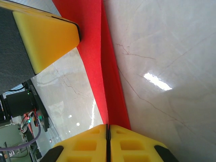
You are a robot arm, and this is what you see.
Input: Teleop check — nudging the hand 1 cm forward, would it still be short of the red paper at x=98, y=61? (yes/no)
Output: Yes.
